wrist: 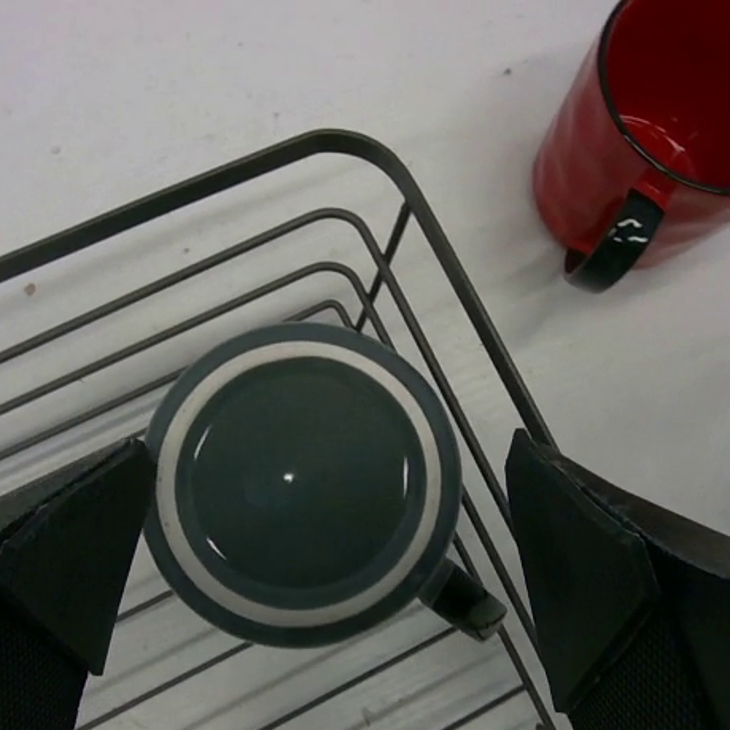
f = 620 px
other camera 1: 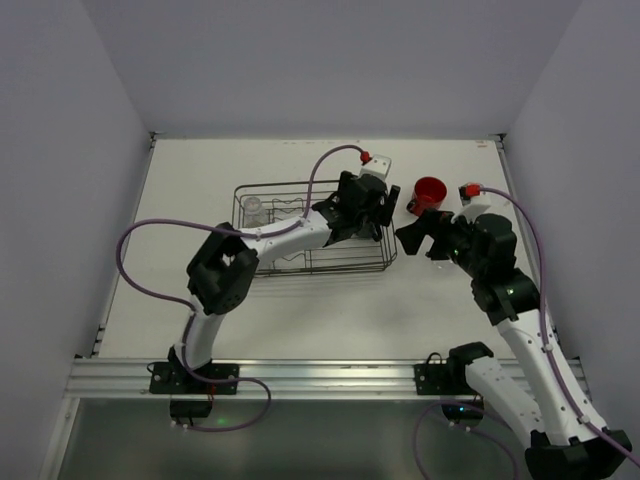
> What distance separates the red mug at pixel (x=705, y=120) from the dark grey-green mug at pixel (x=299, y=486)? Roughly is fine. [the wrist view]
232 mm
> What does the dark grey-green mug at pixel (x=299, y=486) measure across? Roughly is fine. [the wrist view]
77 mm
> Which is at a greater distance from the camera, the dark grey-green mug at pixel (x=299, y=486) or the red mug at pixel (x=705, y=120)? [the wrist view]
the red mug
